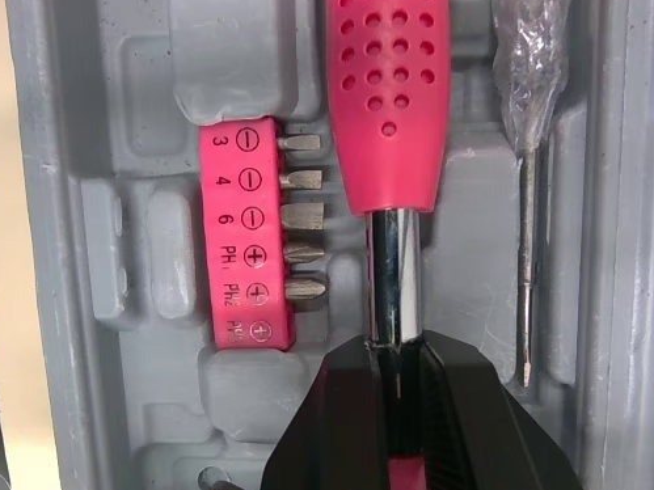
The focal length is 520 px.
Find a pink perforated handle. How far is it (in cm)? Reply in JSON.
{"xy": [388, 58], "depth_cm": 8.8}
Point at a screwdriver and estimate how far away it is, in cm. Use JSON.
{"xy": [528, 12], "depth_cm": 9.6}
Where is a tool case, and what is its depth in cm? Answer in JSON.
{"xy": [648, 286], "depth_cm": 10.0}
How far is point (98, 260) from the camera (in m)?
0.11
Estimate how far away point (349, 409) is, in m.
0.07
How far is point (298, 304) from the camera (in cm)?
11.5
